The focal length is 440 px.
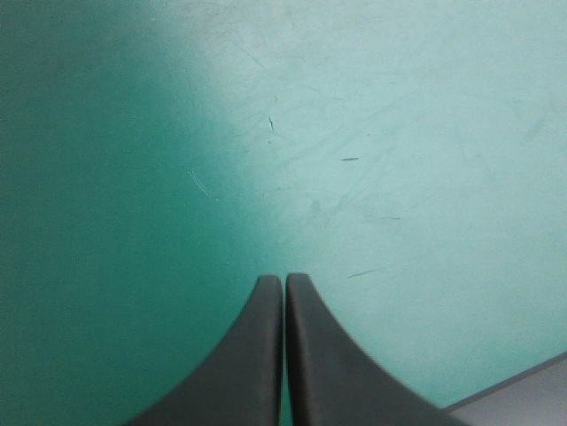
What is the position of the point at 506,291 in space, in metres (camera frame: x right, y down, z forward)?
(0.104, 0.046, 0.203)

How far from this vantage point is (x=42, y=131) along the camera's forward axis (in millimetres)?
244

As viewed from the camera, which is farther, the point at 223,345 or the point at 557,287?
the point at 557,287

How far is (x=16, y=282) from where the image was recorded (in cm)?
22.2

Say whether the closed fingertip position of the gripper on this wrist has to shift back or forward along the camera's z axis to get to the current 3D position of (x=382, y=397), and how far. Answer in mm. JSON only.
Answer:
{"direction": "back", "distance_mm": 55}

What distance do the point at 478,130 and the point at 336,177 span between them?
0.250ft

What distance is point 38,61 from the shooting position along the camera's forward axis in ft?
0.838

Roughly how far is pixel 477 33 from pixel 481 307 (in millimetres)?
144

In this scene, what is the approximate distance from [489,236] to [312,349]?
16.0 centimetres

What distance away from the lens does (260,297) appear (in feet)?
0.330

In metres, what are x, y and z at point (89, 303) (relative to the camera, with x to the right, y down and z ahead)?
(-0.093, 0.055, 0.217)

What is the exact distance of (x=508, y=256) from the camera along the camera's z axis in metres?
0.207

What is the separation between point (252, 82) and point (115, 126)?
0.259 feet

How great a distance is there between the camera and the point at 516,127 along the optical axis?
22.3cm

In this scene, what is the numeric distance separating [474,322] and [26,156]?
242 mm

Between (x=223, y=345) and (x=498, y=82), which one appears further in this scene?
(x=498, y=82)

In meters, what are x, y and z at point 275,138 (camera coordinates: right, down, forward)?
(-0.003, -0.028, 0.232)

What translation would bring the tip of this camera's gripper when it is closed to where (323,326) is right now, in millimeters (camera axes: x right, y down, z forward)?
(7, -4, -32)

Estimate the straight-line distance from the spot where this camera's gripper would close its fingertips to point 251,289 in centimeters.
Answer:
9.4

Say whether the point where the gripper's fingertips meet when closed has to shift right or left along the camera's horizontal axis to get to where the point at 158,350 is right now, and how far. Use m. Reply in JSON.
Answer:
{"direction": "left", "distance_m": 0.059}

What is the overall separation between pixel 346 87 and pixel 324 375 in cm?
18.9

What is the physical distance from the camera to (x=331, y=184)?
22.3cm

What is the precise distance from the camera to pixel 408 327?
0.202 meters

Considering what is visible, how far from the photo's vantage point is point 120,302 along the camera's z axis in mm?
215
